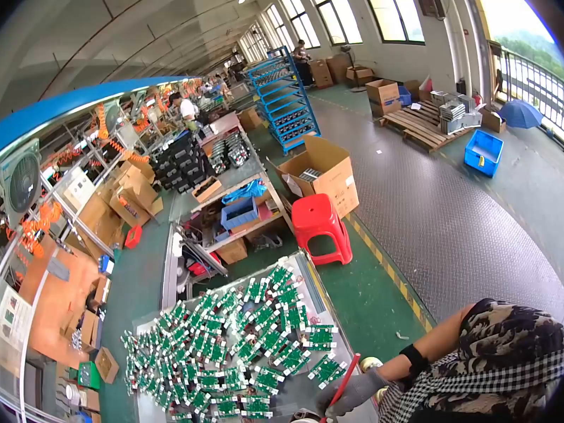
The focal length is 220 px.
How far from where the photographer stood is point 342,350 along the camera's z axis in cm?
53.1

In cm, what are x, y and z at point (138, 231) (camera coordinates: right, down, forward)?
(-121.5, 16.5, 154.7)

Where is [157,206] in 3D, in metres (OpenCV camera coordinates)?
(-1.173, -0.059, 1.809)

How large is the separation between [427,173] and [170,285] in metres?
2.503

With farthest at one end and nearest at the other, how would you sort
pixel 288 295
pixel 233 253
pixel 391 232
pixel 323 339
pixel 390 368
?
1. pixel 233 253
2. pixel 391 232
3. pixel 288 295
4. pixel 323 339
5. pixel 390 368

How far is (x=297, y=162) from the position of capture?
7.449 feet

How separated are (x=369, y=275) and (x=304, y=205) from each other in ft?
2.305

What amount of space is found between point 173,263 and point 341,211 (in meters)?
1.427

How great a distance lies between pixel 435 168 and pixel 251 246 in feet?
7.049

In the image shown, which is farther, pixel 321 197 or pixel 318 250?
pixel 318 250

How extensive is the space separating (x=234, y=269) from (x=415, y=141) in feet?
8.844

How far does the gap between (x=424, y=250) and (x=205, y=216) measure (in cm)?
198.5

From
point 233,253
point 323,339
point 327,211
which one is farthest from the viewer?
point 233,253

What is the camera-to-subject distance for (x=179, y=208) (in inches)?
61.17

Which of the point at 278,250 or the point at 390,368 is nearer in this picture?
the point at 390,368

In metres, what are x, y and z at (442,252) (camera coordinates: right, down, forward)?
(1.255, 0.302, 1.329)

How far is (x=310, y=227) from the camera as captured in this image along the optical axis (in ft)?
4.655

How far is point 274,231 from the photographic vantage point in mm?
1908

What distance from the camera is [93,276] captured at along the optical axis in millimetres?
1314

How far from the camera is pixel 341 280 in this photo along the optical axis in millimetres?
1530

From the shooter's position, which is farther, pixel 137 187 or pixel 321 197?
pixel 137 187

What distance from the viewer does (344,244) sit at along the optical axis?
152.0 centimetres

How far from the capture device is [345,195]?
1798mm
